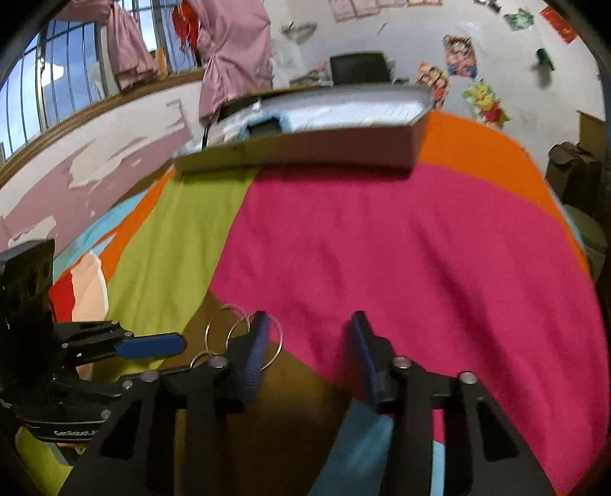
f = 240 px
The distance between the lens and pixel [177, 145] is 1.022 m.
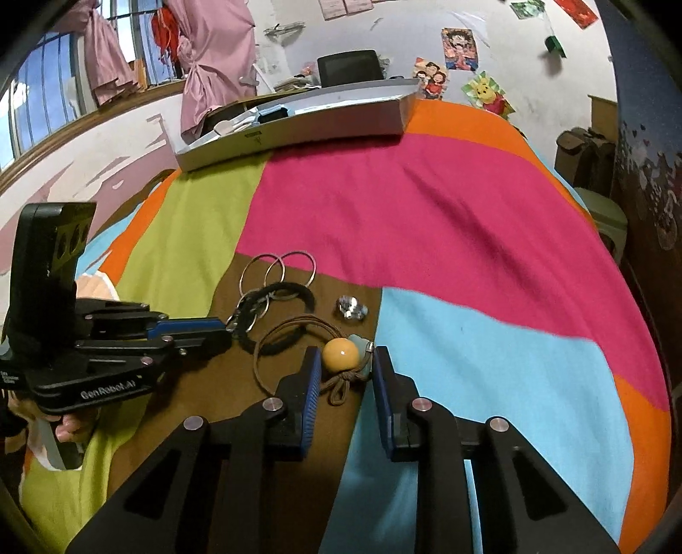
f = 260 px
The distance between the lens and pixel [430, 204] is 0.180 m.
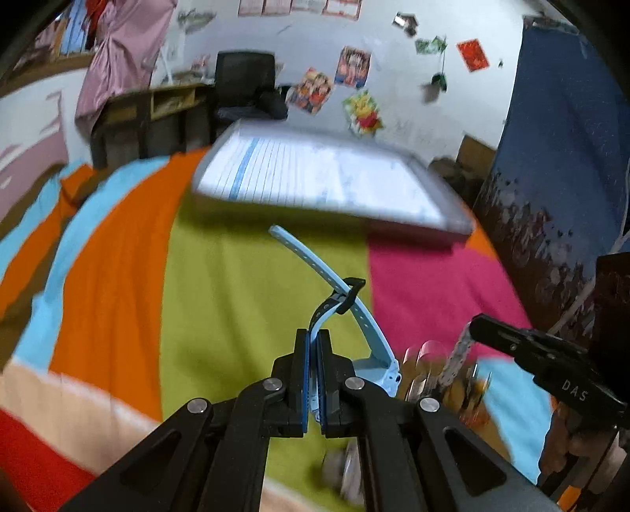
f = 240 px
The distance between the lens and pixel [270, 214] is 0.233 m.
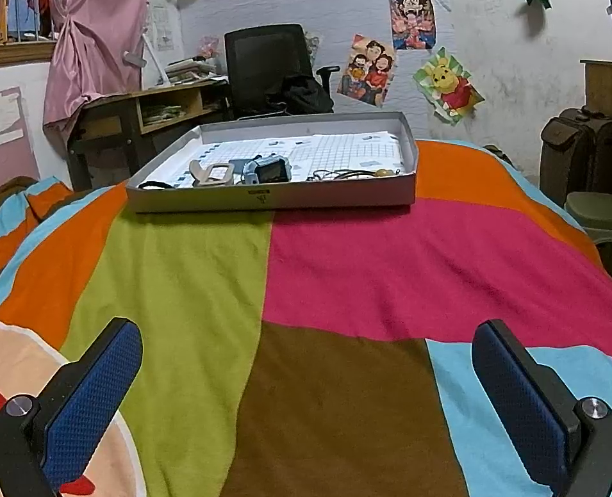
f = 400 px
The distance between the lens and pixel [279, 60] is 1.923 m.
